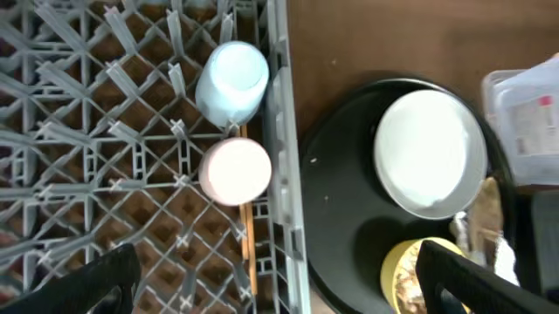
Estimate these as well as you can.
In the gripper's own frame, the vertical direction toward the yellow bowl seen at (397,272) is down.
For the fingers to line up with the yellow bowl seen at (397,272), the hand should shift 15.0 cm right.
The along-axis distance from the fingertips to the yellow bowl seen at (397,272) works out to 18.7 cm.
